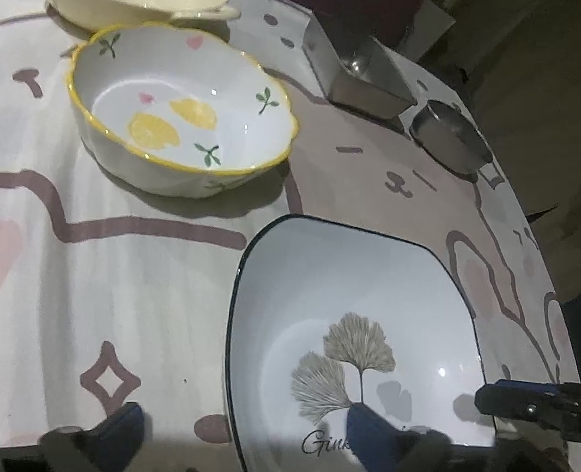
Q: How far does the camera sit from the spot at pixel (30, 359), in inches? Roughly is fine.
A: 6 in
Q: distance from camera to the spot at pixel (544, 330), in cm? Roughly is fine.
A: 42 cm
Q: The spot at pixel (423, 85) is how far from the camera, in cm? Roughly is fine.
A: 59 cm
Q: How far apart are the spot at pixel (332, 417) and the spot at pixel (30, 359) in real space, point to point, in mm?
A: 147 mm
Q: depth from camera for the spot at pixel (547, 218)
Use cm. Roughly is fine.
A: 217 cm
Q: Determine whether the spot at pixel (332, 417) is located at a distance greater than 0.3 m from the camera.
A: no
